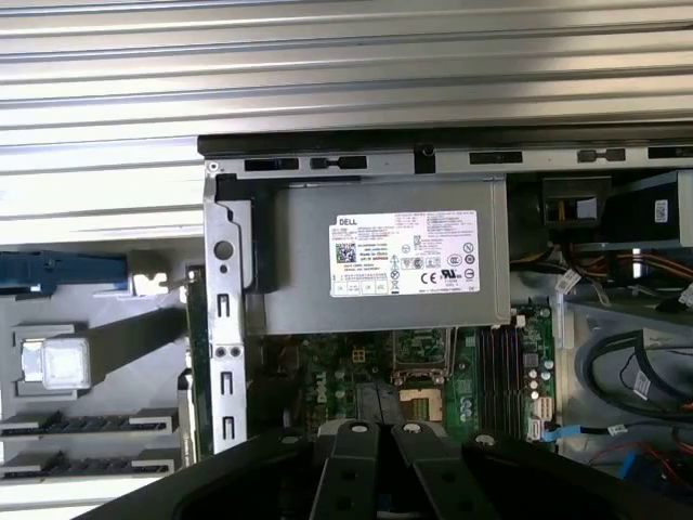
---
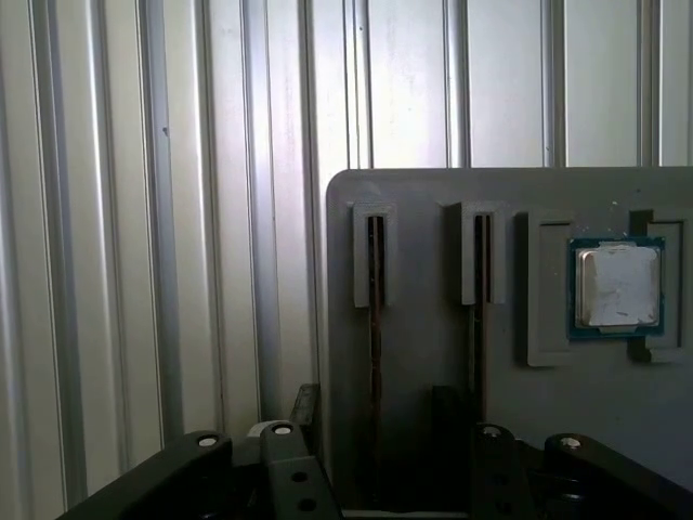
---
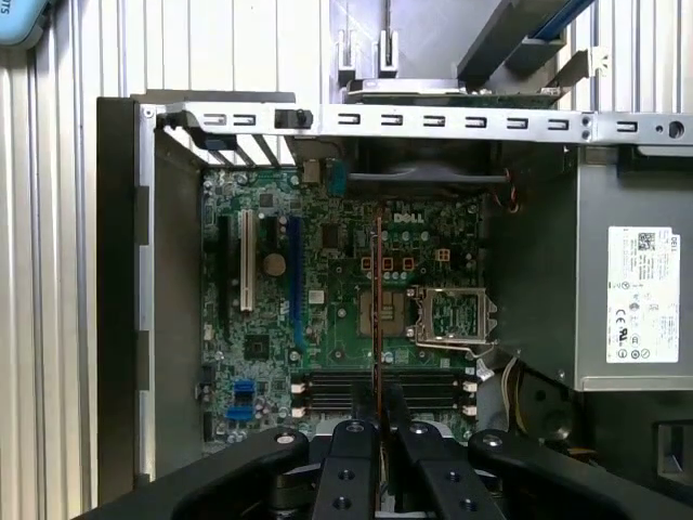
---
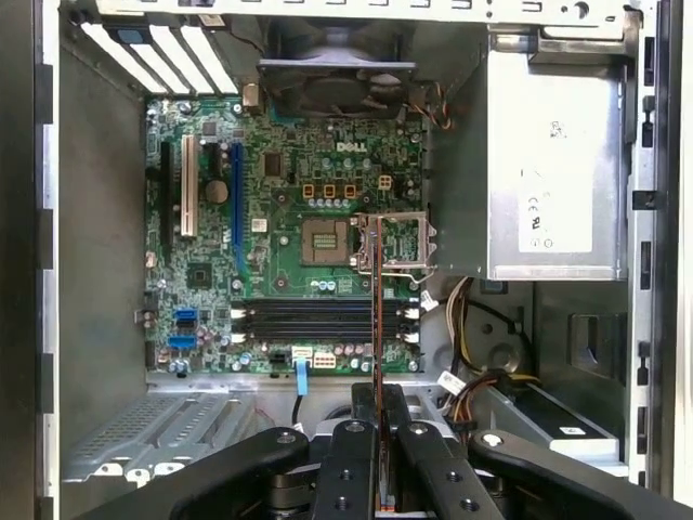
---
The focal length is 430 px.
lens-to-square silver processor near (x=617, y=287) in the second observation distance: 15.5 centimeters
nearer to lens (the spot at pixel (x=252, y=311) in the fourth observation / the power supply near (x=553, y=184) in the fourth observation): The power supply near (x=553, y=184) in the fourth observation
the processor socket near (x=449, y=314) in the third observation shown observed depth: 38.2 centimeters
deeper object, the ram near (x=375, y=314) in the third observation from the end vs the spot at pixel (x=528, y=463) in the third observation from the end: The ram near (x=375, y=314) in the third observation from the end
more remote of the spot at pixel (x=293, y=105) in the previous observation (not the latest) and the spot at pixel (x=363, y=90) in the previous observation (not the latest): The spot at pixel (x=363, y=90) in the previous observation (not the latest)
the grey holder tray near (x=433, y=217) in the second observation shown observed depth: 16.2 centimeters
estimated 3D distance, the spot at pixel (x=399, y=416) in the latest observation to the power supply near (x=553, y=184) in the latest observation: 17.7 centimeters
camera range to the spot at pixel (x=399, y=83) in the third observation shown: 31.5 centimeters
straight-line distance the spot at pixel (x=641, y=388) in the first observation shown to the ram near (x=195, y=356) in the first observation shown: 37.8 centimeters
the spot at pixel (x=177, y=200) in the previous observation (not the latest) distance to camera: 32.6 centimeters
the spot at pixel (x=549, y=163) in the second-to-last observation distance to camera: 27.0 centimeters
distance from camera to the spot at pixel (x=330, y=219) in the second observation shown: 16.4 centimeters
